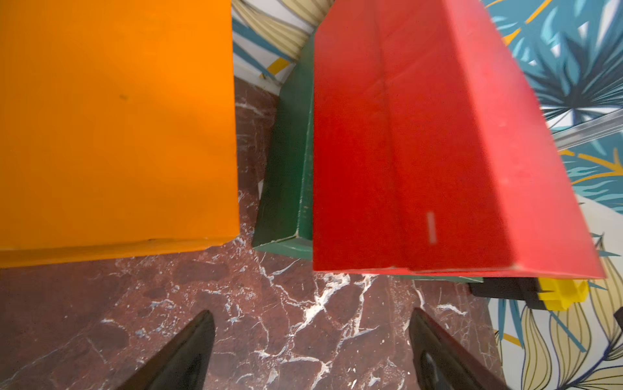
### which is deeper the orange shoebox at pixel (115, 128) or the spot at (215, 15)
The farther one is the spot at (215, 15).

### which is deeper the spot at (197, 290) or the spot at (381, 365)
The farther one is the spot at (381, 365).

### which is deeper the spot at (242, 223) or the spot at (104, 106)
The farther one is the spot at (242, 223).

